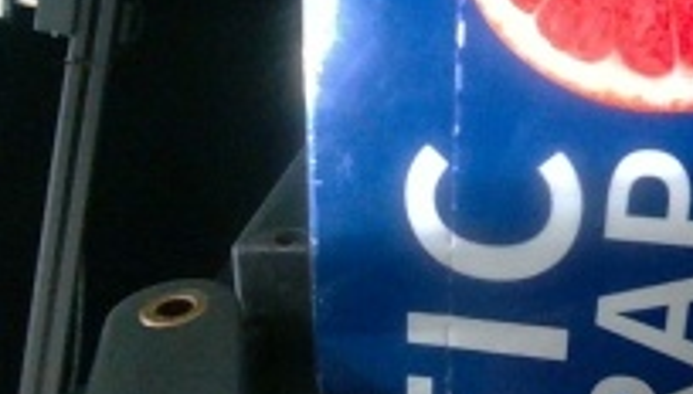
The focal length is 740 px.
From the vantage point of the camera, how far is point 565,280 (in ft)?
0.207

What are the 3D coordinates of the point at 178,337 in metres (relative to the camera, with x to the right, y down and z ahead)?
(-0.015, 0.013, 0.074)

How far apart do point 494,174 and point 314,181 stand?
1.6 centimetres

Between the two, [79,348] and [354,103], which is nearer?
[354,103]

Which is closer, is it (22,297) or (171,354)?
(171,354)

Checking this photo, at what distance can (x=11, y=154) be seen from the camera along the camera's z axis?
0.812 meters

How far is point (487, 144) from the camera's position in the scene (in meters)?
0.061

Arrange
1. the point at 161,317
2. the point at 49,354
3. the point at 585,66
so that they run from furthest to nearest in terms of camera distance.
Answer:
1. the point at 49,354
2. the point at 161,317
3. the point at 585,66

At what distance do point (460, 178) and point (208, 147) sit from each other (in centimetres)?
80.4

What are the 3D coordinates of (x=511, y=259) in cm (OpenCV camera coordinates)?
(1.5, 0.6, 6.4)

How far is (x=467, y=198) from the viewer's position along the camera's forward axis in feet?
0.208

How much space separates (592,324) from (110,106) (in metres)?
0.787

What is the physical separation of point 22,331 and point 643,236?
2.931 feet

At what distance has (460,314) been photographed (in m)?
0.068

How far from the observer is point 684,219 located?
5.8 centimetres

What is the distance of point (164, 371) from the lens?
0.070 m

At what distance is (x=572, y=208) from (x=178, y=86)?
791 mm

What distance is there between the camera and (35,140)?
0.812m

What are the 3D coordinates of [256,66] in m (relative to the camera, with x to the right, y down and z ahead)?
(-0.095, -0.145, 0.841)

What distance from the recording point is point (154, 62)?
80.2 centimetres

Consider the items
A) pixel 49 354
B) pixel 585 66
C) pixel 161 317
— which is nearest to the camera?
pixel 585 66

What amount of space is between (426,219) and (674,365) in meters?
0.026
